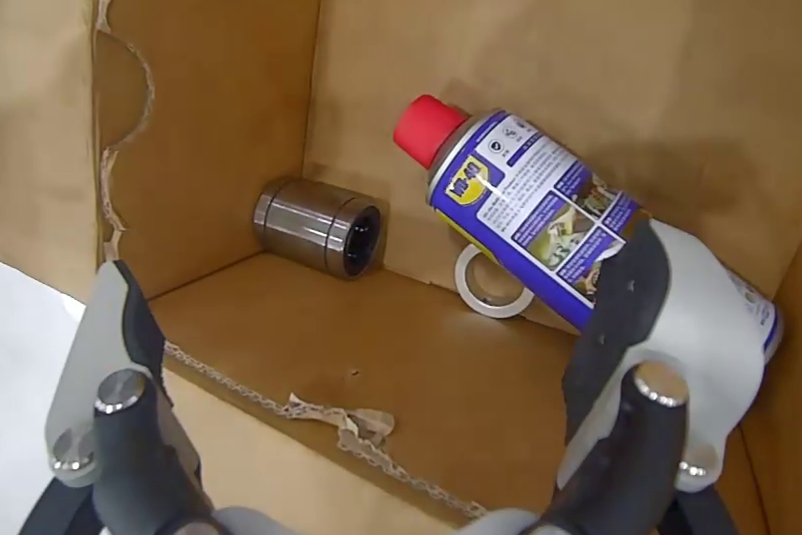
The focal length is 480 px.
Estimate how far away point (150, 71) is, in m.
0.221
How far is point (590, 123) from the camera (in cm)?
24.6
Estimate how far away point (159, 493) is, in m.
0.066
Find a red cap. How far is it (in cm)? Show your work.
Pixel: (429, 122)
Edge pixels: (406, 152), (444, 103)
Span in the image = √((444 − 406)² + (152 − 103)²) = 62 px
True span ≈ 3.1 cm
Depth = focal length × true span ÷ span in the image = 480 × 3.1 ÷ 62 = 24.0 cm
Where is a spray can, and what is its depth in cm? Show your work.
Pixel: (509, 187)
Edge pixels: (475, 244), (551, 140)
Span in the image = √((551 − 475)² + (244 − 140)²) = 129 px
True span ≈ 6.0 cm
Depth = focal length × true span ÷ span in the image = 480 × 6.0 ÷ 129 = 22.3 cm
